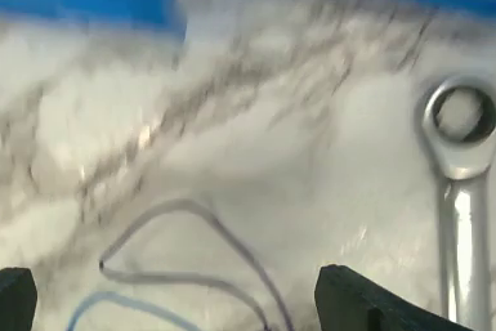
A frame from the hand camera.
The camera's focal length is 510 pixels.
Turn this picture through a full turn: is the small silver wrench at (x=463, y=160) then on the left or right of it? Right.
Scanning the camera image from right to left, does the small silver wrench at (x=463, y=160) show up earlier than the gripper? Yes.
